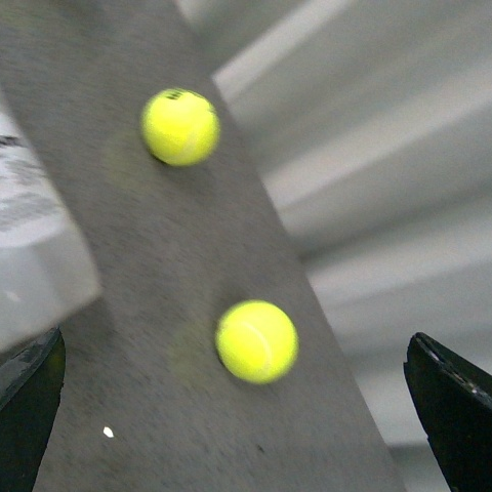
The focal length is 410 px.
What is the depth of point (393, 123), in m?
0.447
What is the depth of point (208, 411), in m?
0.330
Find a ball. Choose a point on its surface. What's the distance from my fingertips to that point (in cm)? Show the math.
Where the fingertips would meet: pixel (228, 342), depth ≈ 10.0 cm
Ball: pixel (180, 128), depth ≈ 35.8 cm
Forward = object depth - fingertip depth = 35.8 - 10.0 = 25.8 cm
Right of the fingertips ≈ -2.1 cm
Down from the fingertips ≈ -13.0 cm
Straight-line distance = √(forward² + right² + down²) = √(25.8² + (-2.1)² + (-13.0)²) = 29.0 cm
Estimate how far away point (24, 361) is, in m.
0.086
